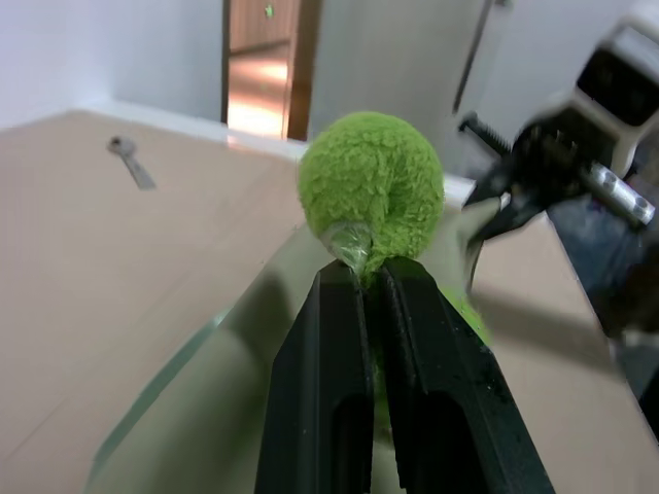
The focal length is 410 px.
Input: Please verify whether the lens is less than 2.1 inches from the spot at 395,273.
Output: No
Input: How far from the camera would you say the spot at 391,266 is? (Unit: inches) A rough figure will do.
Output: 3 inches
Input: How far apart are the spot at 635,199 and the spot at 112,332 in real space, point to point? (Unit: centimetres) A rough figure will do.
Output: 33 centimetres
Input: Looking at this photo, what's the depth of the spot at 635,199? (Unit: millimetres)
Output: 209 millimetres
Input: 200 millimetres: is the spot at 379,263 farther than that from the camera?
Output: No
